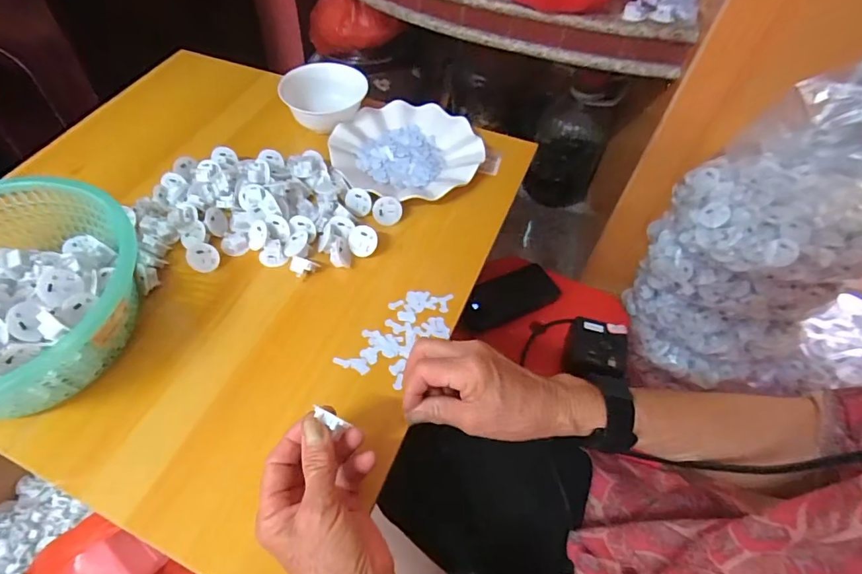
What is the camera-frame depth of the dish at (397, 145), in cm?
60.0
